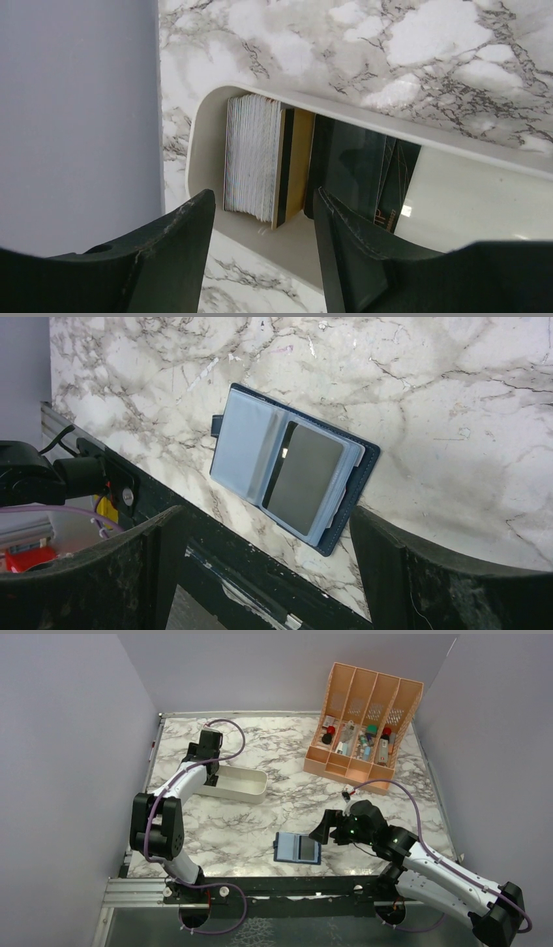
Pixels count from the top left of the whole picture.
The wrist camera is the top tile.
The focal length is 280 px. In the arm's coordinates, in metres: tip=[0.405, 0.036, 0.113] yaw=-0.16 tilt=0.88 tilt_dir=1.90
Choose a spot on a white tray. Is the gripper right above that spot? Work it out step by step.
White tray: at (196, 143)
Going straight down, the gripper lands at: (321, 173)
Offset right in the picture ≈ -0.067 m
Offset up in the picture ≈ 0.025 m
Picture right, in the arm's axes = (cos(yaw), sin(yaw)) = (cos(-0.16), sin(-0.16)) = (0.987, -0.159)
Picture up, in the arm's axes = (-sin(yaw), cos(yaw)) = (0.159, 0.987)
Move = offset right × picture right + offset up × picture up = -0.067 × (0.987, -0.159) + 0.025 × (0.159, 0.987) = (-0.062, 0.035) m
New position = tip + move = (0.405, 0.036) + (-0.062, 0.035) = (0.343, 0.071) m
Length of the move = √((-0.062)² + 0.035²) = 0.071 m
Lined up (within 0.02 m)? 0.071 ≥ 0.02, so no
